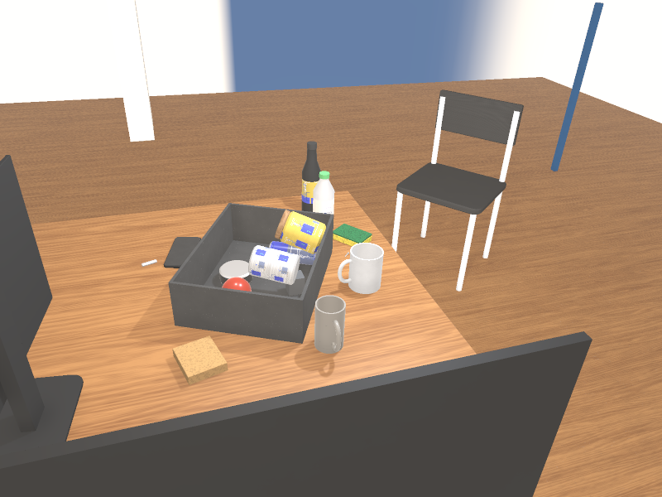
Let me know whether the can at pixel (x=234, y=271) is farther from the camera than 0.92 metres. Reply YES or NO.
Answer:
YES
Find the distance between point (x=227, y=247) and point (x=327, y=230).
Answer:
approximately 0.3 metres
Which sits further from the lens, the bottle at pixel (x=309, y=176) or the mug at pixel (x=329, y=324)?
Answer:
the bottle
